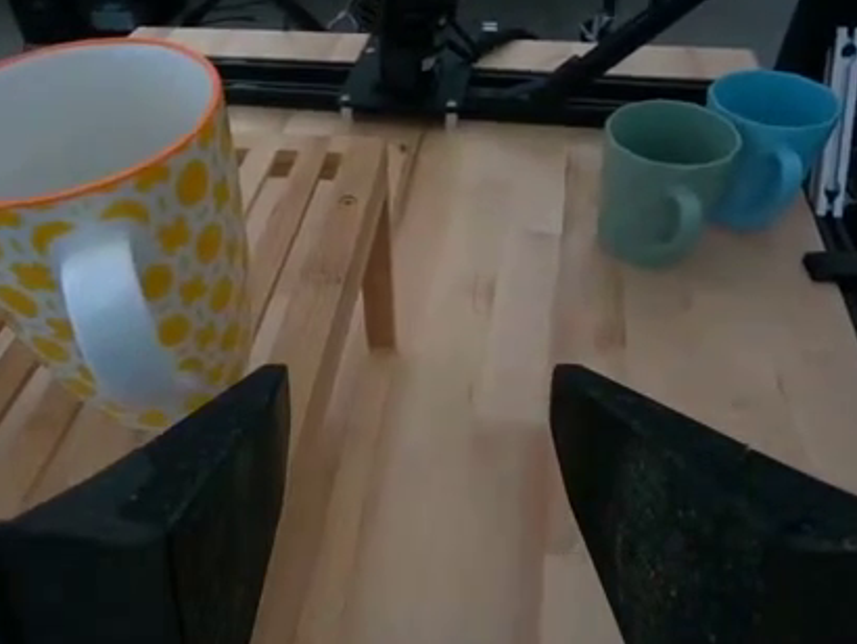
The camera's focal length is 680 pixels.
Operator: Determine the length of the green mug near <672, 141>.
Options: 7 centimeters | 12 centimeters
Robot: 12 centimeters
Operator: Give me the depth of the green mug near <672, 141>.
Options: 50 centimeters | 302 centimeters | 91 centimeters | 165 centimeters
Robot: 50 centimeters
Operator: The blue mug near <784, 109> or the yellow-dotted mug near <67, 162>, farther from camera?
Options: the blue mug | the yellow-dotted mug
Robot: the blue mug
